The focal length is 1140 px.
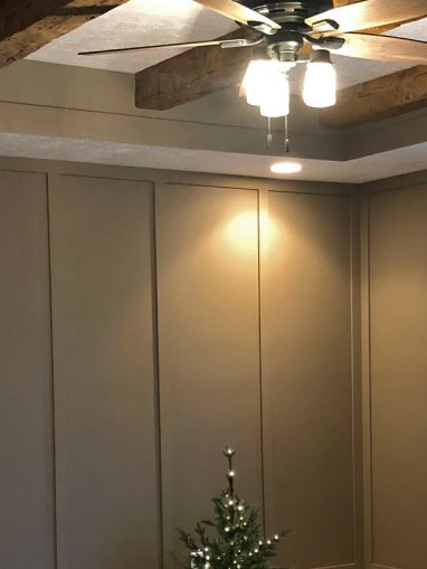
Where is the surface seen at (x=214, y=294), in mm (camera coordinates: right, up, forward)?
(3, -54, 6248)

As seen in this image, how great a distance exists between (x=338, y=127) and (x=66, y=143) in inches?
60.2

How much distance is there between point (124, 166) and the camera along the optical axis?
594cm

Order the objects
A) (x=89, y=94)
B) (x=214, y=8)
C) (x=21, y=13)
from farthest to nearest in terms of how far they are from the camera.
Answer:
(x=89, y=94), (x=21, y=13), (x=214, y=8)

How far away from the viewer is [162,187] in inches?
240

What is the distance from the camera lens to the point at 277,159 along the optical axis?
5.93 m

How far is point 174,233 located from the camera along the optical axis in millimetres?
6137

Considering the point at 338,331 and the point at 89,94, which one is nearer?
the point at 89,94

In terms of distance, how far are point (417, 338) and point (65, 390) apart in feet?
6.55

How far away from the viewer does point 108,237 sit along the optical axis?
19.4 feet

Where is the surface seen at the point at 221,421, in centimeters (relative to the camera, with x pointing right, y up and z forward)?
(5, -75, 625)

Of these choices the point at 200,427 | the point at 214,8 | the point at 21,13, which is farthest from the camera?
the point at 200,427

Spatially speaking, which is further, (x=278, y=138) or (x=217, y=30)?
(x=278, y=138)

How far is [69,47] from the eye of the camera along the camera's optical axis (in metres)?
4.83

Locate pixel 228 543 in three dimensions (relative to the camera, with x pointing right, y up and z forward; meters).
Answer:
(0.07, -1.29, 5.72)

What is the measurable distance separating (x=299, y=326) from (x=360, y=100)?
1516mm

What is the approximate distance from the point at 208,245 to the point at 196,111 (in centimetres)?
93

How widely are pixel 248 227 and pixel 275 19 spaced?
111 inches

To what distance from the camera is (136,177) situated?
600 cm

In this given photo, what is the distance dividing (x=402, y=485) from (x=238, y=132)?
2.24 meters

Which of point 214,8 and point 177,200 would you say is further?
point 177,200

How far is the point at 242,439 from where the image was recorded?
20.7 feet

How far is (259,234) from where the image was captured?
253 inches
